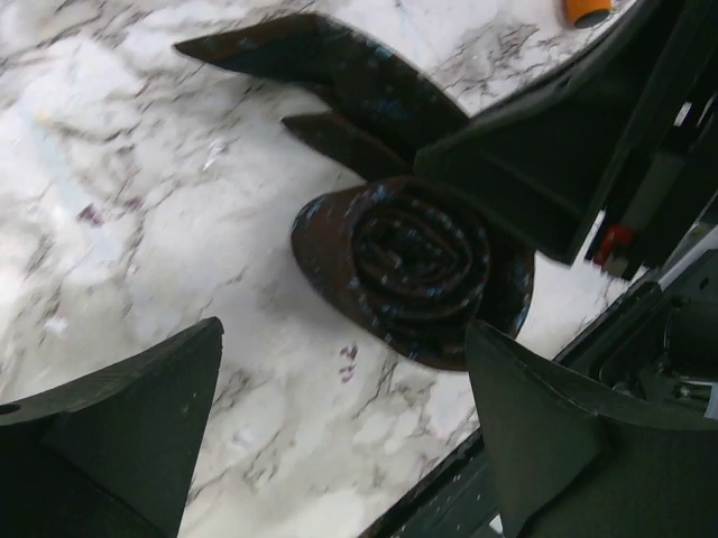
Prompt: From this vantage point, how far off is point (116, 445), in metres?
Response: approximately 0.085 metres

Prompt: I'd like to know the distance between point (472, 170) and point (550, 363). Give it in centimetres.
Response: approximately 9.6 centimetres

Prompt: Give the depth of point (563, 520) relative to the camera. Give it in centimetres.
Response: approximately 7.8 centimetres

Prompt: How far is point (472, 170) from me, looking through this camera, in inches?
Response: approximately 6.9 inches

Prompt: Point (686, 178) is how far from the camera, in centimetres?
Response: approximately 12.0 centimetres

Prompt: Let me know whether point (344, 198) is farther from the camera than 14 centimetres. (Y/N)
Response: Y

